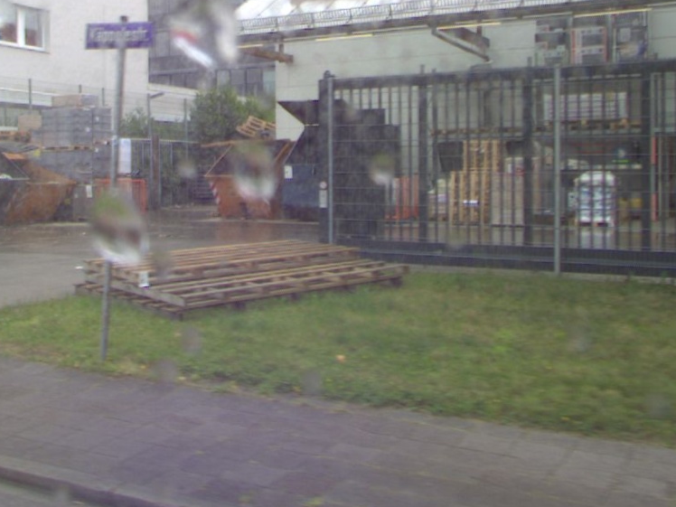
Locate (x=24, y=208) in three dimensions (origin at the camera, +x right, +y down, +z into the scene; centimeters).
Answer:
(-803, -107, 2188)

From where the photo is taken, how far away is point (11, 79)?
30.2 metres

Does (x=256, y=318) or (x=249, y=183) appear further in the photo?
(x=249, y=183)

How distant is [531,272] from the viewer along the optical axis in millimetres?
10868

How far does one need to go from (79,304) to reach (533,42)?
18.8 metres

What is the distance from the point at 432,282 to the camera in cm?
1045

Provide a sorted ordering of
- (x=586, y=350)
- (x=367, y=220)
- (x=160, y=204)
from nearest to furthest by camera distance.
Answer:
(x=586, y=350) → (x=367, y=220) → (x=160, y=204)

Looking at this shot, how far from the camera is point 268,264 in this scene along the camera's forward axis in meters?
10.6

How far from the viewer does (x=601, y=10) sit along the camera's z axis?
19.4 meters

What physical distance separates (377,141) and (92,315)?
4892 mm

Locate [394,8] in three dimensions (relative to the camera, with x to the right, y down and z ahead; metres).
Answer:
(1.30, -5.59, 21.16)

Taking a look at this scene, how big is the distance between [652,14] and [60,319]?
19.1 m

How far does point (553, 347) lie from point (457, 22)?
46.2ft

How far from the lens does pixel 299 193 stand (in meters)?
22.6

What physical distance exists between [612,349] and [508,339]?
79 centimetres

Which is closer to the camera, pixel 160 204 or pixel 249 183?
pixel 249 183

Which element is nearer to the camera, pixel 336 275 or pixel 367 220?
pixel 336 275

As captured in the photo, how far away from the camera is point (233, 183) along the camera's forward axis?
23.5 m

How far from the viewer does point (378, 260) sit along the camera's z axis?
39.1ft

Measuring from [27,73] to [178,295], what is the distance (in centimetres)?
2461

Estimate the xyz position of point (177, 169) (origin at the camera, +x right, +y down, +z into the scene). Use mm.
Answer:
(-6332, -3181, 34476)

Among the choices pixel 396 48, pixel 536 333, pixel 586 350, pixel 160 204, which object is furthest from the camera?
pixel 160 204

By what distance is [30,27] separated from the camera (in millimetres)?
36911
